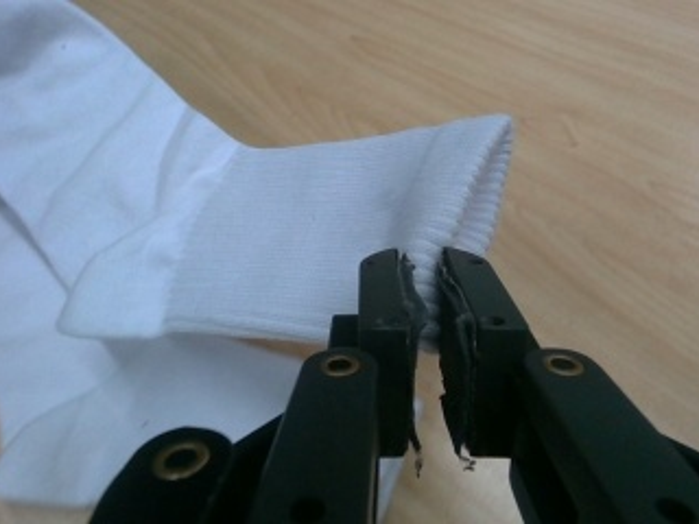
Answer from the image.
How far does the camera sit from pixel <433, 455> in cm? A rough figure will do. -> 17
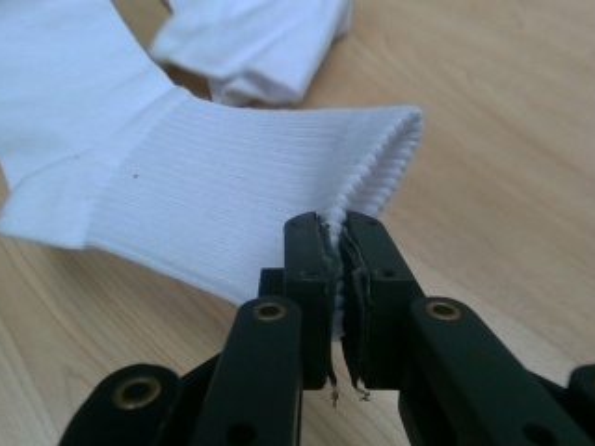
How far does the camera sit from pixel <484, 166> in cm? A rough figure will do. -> 19
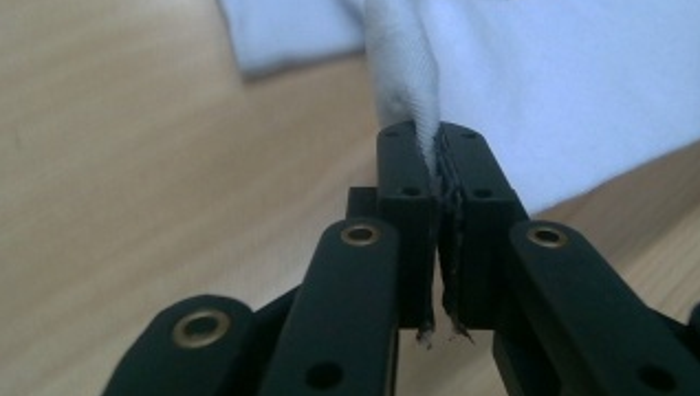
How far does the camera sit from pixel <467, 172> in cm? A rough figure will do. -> 9
